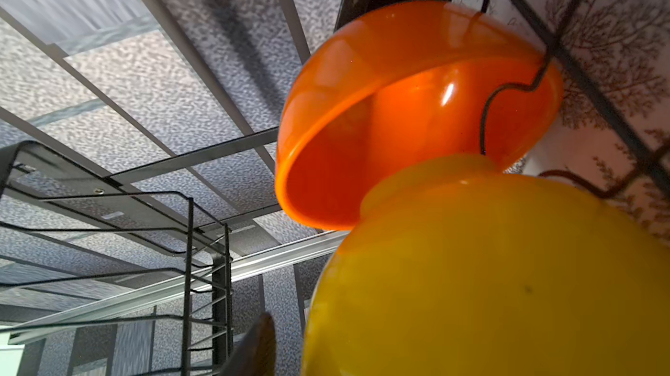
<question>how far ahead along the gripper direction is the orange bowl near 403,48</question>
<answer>That'd be 1.2 in.</answer>
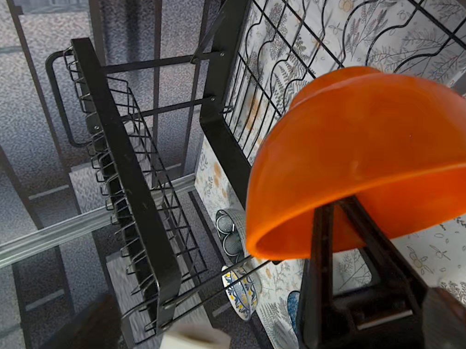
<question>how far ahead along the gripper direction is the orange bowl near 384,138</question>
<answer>That'd be 1.1 in.</answer>
